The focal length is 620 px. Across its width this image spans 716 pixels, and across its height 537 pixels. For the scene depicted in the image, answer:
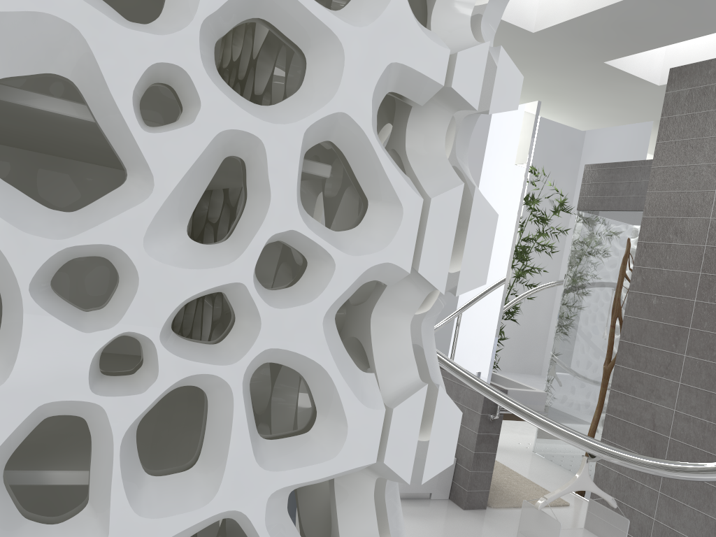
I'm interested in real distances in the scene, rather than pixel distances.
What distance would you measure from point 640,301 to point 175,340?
2992mm

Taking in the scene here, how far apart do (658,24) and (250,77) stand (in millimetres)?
4357

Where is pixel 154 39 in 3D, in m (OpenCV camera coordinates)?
(-0.23, -0.25, 0.69)

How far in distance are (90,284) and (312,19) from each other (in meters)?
1.05

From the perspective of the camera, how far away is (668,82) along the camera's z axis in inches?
129

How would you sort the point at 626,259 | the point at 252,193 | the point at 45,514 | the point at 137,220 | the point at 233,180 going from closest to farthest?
1. the point at 137,220
2. the point at 252,193
3. the point at 233,180
4. the point at 45,514
5. the point at 626,259

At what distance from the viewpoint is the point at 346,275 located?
32.2 inches

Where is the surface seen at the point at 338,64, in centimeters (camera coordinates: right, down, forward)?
(-3, -26, 79)

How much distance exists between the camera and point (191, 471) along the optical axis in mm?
799

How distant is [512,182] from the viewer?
4.36 m

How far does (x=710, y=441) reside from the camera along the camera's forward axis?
2.79m

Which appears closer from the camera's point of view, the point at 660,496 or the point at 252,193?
the point at 252,193

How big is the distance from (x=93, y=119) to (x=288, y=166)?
0.27m

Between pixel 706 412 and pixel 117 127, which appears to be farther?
pixel 706 412

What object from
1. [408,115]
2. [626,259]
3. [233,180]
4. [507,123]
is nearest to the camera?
[408,115]

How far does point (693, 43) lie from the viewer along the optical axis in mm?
6064

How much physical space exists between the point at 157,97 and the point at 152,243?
99 centimetres

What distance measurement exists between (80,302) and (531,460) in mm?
5114

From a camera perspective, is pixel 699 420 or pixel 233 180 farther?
pixel 699 420

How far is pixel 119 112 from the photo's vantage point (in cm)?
68

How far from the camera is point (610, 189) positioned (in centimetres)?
568

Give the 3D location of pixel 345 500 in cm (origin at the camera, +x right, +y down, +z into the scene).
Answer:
(-2, 37, 98)

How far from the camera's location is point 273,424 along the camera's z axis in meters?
1.29
